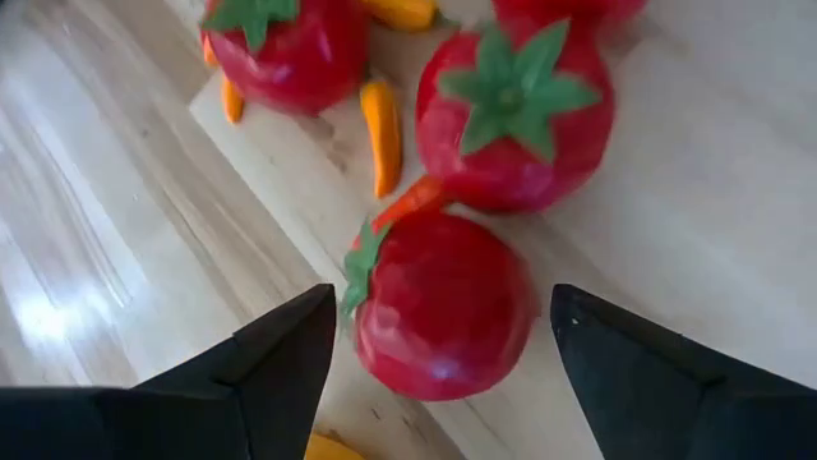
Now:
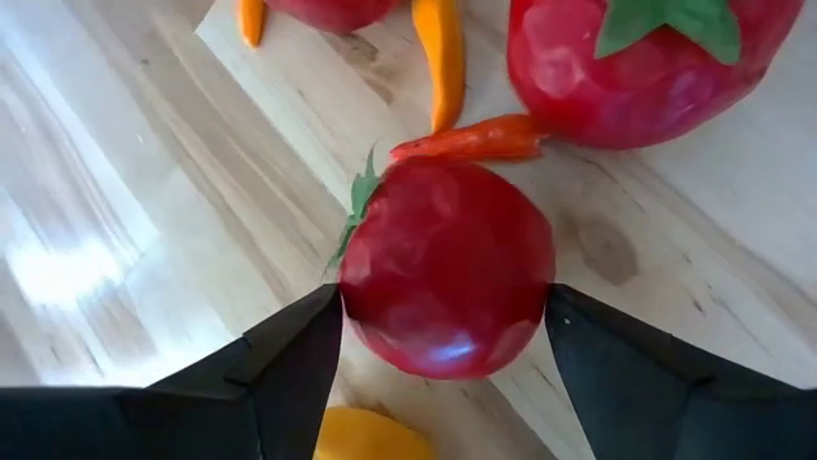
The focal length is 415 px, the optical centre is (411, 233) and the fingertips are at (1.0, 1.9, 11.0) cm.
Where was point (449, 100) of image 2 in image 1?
[388, 171]
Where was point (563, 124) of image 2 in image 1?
[462, 194]
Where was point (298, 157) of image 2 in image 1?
[269, 215]
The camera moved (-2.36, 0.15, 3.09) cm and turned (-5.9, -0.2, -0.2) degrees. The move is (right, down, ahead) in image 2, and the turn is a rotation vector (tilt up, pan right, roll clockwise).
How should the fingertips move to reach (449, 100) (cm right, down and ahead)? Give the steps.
Match in image 1: (388, 171)
Lens distortion: small
Corrected for the turn = (388, 171) rotated by (5.9, 0.2, 0.2) degrees = (389, 126)
Disparity in x = 389 - 449 = -60 px
Pixels from centre = 389 - 411 = -22 px
Depth = (focal length * move right - pixels from centre * move ahead) / disparity = (415 * (-2.36) - (-22) * 3.09) / (-60) = (-979.4 - (-67.98)) / (-60) = -911.42 / (-60) = 15.2 cm
Right of the camera = (x - centre x) * depth / focal length = (449 - 411) * 15.2 / 415 = 1.4 cm
Down from the camera = (y - centre y) * depth / focal length = (100 - 233) * 15.2 / 415 = -4.9 cm
Offset = (right, down, depth) - fingertips = (1.4, -4.9, 15.2) - (1.0, 1.9, 11.0) = (0.4, -6.8, 4.2) cm
Between the fingers? no
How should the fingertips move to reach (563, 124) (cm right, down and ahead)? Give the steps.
Match in image 1: (462, 194)
Lens distortion: small
Corrected for the turn = (462, 194) rotated by (5.9, 0.2, 0.2) degrees = (464, 150)
Disparity in x = 464 - 563 = -99 px
Pixels from centre = 464 - 411 = 53 px
Depth = (focal length * move right - pixels from centre * move ahead) / disparity = (415 * (-2.36) - 53 * 3.09) / (-99) = (-979.4 - 163.77) / (-99) = -1143.17 / (-99) = 11.5 cm
Right of the camera = (x - centre x) * depth / focal length = (563 - 411) * 11.5 / 415 = 4.2 cm
Down from the camera = (y - centre y) * depth / focal length = (124 - 233) * 11.5 / 415 = -3.0 cm
Offset = (right, down, depth) - fingertips = (4.2, -3.0, 11.5) - (1.0, 1.9, 11.0) = (3.2, -4.9, 0.5) cm
Between the fingers? no
